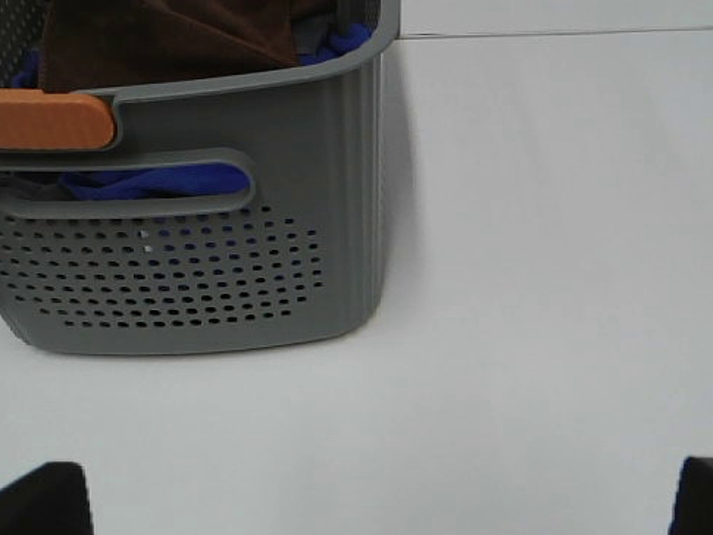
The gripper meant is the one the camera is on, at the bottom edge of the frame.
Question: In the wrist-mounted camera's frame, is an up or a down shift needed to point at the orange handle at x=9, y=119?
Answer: up

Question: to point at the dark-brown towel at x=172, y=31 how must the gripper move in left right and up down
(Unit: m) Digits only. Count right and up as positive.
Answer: -0.115, 0.079

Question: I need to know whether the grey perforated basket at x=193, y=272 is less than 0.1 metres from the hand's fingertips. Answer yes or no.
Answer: No

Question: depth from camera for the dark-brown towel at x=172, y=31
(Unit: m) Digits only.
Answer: 0.420

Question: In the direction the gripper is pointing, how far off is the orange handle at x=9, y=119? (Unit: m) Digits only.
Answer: 0.202

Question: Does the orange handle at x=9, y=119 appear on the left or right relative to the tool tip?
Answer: left

